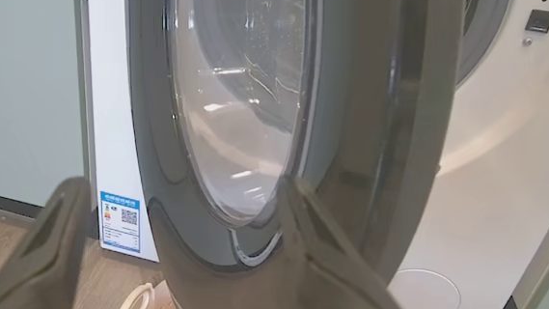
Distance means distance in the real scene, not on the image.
distance from the spot at (x=68, y=160) to the spot at (x=490, y=37) is roughly 58.9 cm
The depth of the spot at (x=62, y=159) is 70.7 cm.
From the viewpoint of this photo, the spot at (x=97, y=247) is 81.4 cm away.
Measured from the camera, the spot at (x=541, y=133) is 56.1 cm away.
The camera is separated from the spot at (x=489, y=16) by 52.2 cm.
Seen from the camera, the spot at (x=94, y=154) lies at a depth of 69.5 cm.
When the spot at (x=68, y=160) and the spot at (x=490, y=37) are compared by distance to the camera, the closer is the spot at (x=490, y=37).
